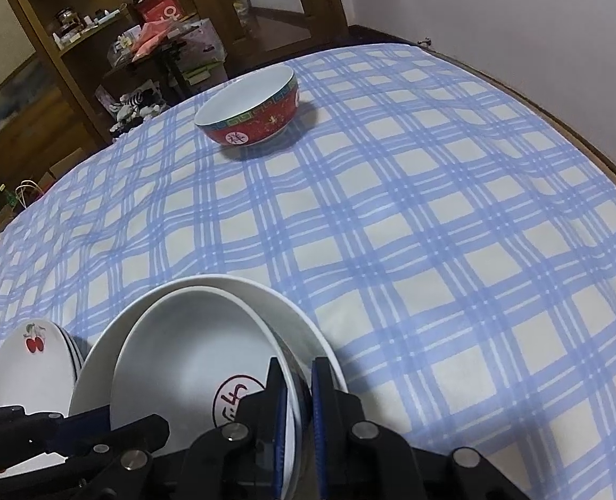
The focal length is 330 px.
In camera coordinates, pixel (395, 30) has a depth of 1462mm.
From the viewpoint of this photo, pixel (512, 435) is 119mm away.
As for pixel (180, 76) and pixel (294, 392), the farther away is pixel (180, 76).
Pixel (49, 162) lies at roughly 1198mm from the camera.
Pixel (34, 277) appears at a camera distance of 319mm.
